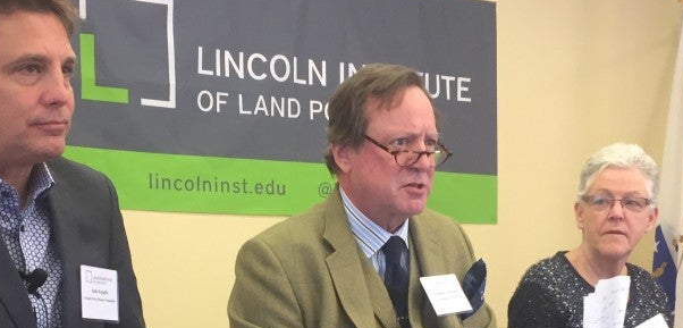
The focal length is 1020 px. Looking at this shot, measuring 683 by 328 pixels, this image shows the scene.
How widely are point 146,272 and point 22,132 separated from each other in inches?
67.1

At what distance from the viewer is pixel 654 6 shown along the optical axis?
4899 mm

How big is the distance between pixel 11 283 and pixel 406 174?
2.89 ft

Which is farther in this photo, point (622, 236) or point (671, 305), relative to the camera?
point (671, 305)

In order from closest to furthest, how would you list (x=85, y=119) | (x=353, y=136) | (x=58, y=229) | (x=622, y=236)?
1. (x=58, y=229)
2. (x=353, y=136)
3. (x=622, y=236)
4. (x=85, y=119)

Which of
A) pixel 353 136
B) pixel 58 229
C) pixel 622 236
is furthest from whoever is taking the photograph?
pixel 622 236

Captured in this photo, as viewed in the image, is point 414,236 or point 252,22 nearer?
point 414,236

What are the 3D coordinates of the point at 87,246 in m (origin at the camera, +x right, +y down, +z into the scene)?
(-0.50, 0.16, 2.01)

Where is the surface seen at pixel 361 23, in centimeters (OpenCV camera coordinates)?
(8, -55, 404)

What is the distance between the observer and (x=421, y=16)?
4198 millimetres

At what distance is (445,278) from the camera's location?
2.32 meters

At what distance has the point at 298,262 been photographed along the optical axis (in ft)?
7.22

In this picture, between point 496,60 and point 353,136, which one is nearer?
point 353,136

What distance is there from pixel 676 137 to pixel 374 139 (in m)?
2.75

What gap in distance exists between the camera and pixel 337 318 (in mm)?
2157

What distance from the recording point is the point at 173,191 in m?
3.56

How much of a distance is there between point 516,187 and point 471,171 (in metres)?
0.30

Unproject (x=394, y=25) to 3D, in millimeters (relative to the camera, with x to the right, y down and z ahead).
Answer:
(212, -552, 4120)

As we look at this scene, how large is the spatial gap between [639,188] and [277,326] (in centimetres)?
129

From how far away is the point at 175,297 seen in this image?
3.58m

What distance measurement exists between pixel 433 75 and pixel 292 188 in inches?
31.9

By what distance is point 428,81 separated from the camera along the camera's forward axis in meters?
4.16

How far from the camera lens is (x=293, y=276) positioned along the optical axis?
218 cm
